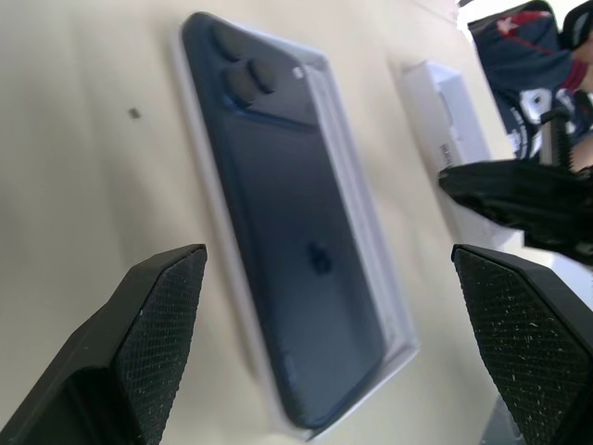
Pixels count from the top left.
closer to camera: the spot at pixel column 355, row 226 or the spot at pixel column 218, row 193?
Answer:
spot at pixel column 218, row 193
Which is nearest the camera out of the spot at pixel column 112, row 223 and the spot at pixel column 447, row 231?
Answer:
spot at pixel column 112, row 223
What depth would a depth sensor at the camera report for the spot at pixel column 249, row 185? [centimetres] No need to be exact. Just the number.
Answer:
15
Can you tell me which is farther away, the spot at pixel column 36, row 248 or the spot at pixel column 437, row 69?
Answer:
spot at pixel column 437, row 69
